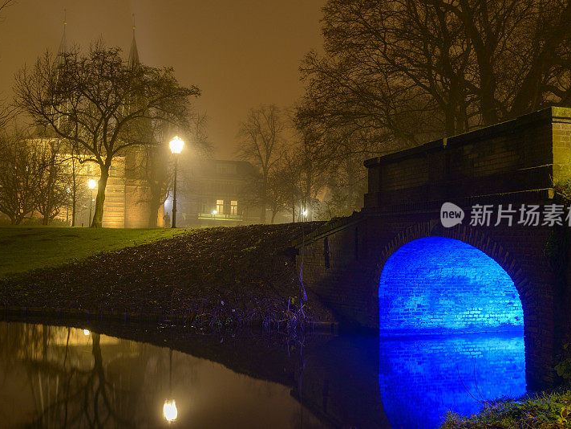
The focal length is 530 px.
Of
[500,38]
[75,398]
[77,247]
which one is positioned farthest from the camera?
[77,247]

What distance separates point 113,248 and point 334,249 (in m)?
11.1

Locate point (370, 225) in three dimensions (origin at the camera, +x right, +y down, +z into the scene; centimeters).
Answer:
(217, 28, 1346)

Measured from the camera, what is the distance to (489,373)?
10.1 metres

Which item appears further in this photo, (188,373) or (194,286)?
(194,286)

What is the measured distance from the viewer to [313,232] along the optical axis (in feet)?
50.0

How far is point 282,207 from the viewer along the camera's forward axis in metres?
49.9

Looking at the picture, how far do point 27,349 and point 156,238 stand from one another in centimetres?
1224

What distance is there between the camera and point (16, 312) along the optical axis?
15.3m

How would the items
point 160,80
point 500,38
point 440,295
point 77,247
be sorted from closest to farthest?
point 440,295 → point 500,38 → point 77,247 → point 160,80

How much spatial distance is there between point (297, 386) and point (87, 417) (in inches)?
132

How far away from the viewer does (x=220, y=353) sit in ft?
35.7

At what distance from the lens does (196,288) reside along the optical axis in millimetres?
15775

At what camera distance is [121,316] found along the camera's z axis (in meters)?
14.8

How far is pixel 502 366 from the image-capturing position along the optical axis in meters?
10.7

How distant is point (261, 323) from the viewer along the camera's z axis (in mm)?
14252

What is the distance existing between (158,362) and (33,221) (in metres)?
35.5

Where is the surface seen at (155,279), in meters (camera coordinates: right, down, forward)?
(-4.13, 2.07, 16.96)

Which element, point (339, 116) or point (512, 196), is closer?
point (512, 196)

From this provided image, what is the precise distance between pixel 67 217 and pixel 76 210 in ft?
3.23

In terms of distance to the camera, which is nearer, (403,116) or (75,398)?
(75,398)

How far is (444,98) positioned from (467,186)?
36.2ft

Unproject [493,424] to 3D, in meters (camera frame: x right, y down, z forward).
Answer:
(2.30, 2.31, 5.81)
